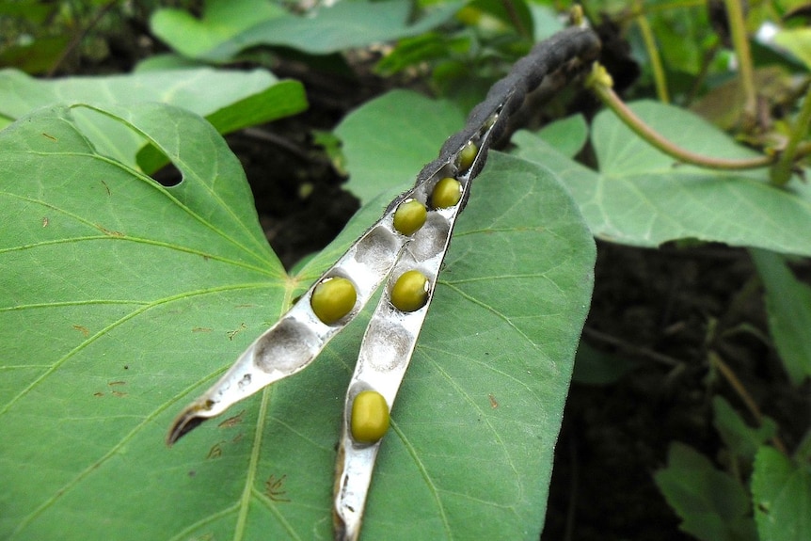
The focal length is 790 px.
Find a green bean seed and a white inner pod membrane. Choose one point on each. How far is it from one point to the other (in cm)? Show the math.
Green bean seed: pixel (369, 417), depth ≈ 6.9 cm
White inner pod membrane: pixel (300, 326), depth ≈ 7.4 cm
Offset across the image ≈ 1.0 cm
Depth offset = 7.4 − 6.9 = 0.5 cm
Total distance = √(offset across the image² + depth offset²) = √(1.0² + 0.5²) = 1.1 cm
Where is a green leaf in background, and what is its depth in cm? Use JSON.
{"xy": [393, 139], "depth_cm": 13.1}
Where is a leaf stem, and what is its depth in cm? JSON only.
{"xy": [655, 137], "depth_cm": 11.4}
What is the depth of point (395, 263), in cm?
8.1
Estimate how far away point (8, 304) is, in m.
0.07
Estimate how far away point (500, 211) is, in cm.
8.9
